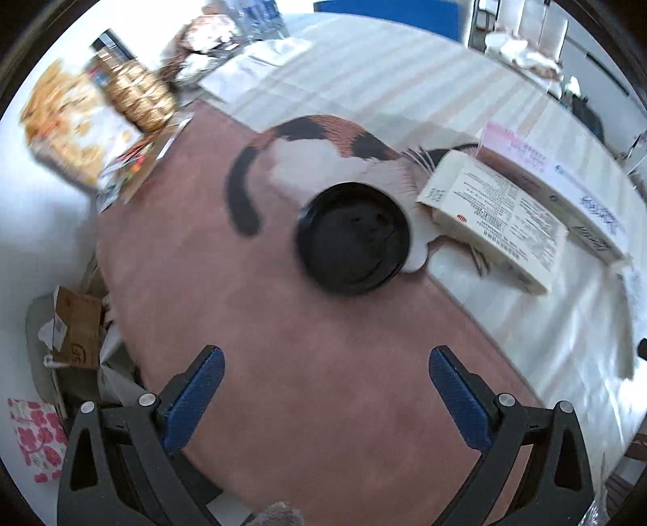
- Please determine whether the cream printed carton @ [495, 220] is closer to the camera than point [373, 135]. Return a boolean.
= true
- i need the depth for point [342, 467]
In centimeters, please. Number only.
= 16.9
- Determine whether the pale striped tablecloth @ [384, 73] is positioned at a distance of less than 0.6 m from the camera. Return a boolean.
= true
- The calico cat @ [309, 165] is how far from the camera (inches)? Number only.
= 9.6
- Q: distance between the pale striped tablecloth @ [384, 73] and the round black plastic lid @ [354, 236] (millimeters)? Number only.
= 263
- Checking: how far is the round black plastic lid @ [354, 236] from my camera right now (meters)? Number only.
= 0.210
